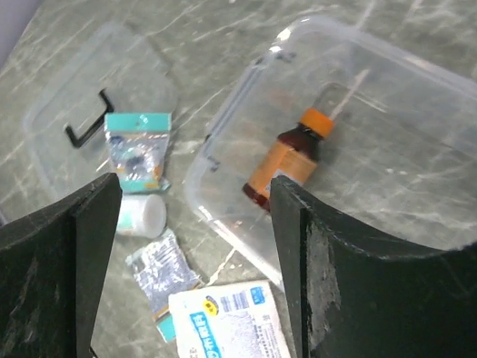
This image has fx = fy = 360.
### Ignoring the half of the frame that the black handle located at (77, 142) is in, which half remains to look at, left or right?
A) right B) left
A)

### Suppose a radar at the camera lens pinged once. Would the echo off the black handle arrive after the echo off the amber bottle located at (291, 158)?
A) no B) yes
B)

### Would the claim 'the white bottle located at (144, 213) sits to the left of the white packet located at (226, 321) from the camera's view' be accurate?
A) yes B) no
A)

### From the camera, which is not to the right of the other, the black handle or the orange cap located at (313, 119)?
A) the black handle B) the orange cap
A)

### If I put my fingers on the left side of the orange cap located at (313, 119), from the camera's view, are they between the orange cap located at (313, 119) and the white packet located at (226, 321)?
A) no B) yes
B)

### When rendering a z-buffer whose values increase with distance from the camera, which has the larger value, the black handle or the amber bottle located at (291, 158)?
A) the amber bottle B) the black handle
B)

